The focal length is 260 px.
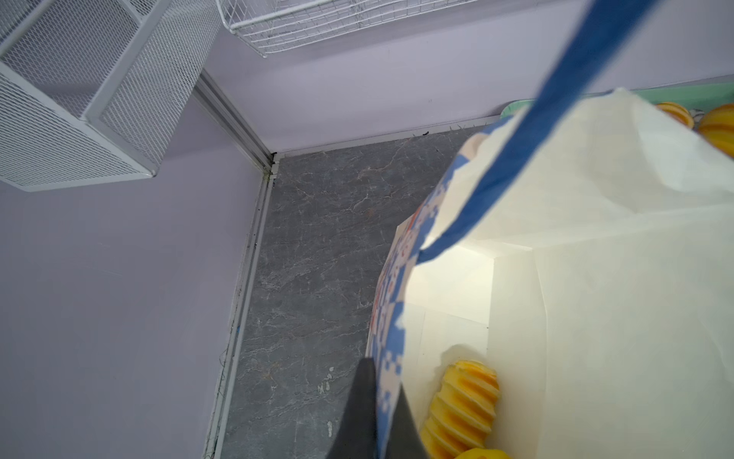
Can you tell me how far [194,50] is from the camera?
0.889ft

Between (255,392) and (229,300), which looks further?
(229,300)

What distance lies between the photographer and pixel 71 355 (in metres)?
0.29

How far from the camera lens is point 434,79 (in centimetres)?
46.7

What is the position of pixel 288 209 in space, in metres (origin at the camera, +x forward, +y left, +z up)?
(0.534, 0.172, 0.034)

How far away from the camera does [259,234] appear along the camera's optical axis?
1.760 ft

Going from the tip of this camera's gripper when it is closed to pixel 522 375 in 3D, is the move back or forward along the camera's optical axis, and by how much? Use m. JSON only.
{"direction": "forward", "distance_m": 0.149}

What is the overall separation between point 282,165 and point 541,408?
57.8 centimetres

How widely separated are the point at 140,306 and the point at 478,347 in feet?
1.46

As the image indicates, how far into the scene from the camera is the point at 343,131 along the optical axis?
56.7 cm

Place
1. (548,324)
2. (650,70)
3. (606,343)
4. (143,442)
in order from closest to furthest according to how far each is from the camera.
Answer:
(606,343) < (548,324) < (143,442) < (650,70)

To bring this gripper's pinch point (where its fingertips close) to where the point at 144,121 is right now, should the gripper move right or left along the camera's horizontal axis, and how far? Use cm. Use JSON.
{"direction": "left", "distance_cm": 19.0}

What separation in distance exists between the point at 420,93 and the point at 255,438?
599mm

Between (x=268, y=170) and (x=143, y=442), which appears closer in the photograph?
(x=143, y=442)

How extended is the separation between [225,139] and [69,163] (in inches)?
13.57

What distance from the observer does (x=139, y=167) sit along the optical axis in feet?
0.69

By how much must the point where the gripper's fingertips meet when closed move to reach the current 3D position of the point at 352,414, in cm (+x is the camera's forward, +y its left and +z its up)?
(-2.6, 0.4, 0.4)

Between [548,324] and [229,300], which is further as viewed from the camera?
[229,300]

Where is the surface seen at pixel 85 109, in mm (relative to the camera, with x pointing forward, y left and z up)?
(178, 198, 75)

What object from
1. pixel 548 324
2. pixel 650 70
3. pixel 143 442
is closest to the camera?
pixel 548 324

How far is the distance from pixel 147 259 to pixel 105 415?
18.1 centimetres

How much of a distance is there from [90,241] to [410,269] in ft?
1.39

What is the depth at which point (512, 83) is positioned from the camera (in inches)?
18.50

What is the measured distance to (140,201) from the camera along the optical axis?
368 mm

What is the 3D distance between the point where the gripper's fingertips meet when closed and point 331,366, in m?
0.34

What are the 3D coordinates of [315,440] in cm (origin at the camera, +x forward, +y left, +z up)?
(35.9, 7.8, -27.8)

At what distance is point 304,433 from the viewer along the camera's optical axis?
36.5 cm
